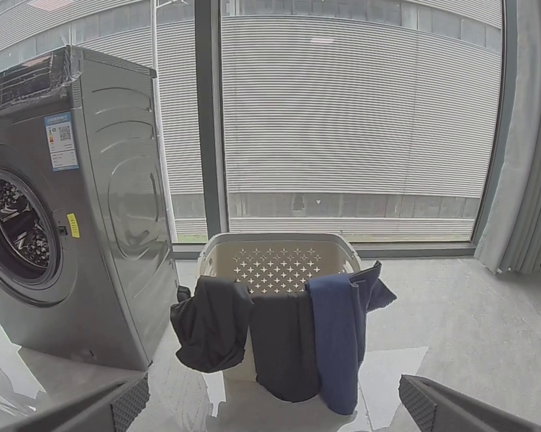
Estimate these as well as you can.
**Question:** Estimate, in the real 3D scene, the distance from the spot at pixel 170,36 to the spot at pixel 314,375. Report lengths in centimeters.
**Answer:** 135.3 cm

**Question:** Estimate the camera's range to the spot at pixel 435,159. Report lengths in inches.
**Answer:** 49.2 in

